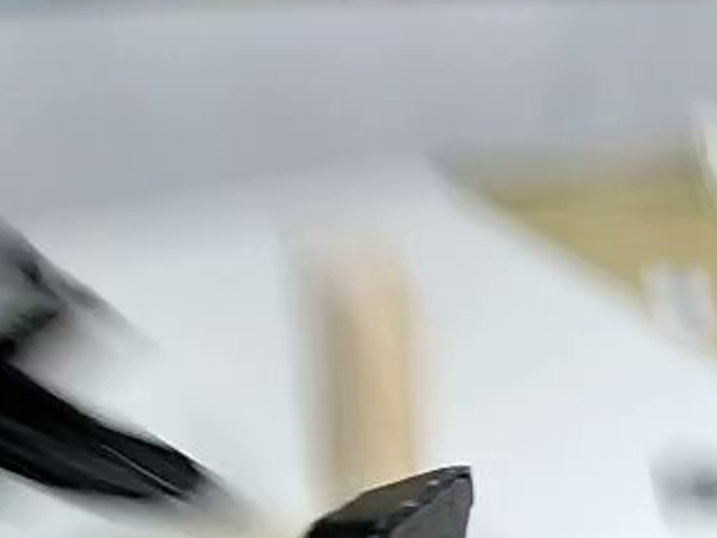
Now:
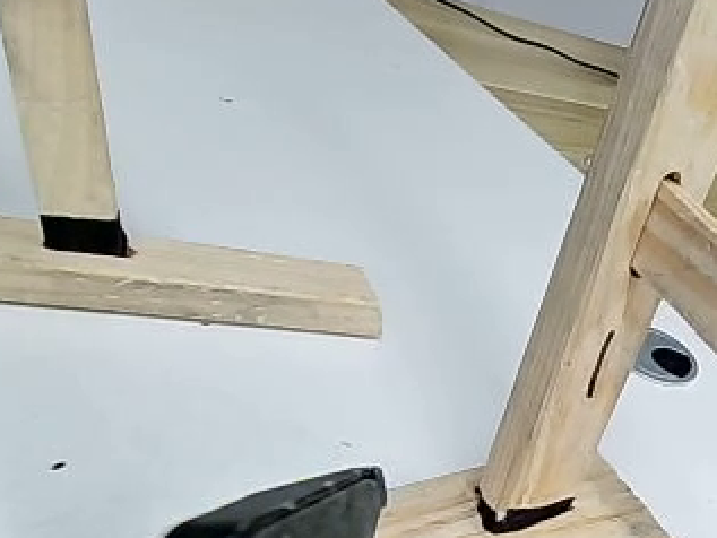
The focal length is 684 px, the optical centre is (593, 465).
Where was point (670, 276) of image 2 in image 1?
moved
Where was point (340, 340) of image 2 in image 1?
out of view
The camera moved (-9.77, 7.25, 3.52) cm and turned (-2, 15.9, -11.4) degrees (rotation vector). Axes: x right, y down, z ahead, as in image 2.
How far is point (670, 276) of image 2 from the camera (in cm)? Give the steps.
Same point in image 1: it moved, so can't triangulate
Estimated depth: about 18.9 cm
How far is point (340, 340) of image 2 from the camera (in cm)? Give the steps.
Same point in image 1: out of view, so can't triangulate
Estimated depth: about 32.7 cm
